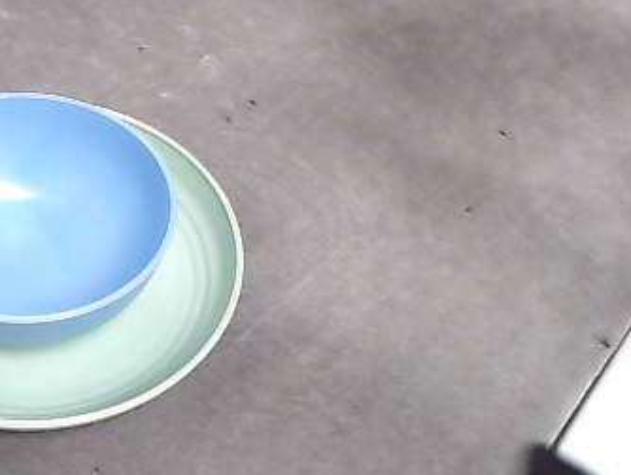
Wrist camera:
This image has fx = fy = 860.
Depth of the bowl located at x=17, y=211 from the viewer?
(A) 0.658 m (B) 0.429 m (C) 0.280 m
B
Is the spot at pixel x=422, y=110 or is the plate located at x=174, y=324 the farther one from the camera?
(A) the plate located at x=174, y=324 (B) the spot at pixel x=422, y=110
B
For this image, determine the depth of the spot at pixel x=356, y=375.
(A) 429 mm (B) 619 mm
A
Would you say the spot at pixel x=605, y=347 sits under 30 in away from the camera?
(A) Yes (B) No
A
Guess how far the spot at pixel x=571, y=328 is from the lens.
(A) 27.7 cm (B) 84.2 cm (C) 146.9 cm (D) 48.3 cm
D
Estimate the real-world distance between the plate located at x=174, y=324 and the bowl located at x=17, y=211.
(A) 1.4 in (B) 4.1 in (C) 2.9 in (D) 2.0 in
B
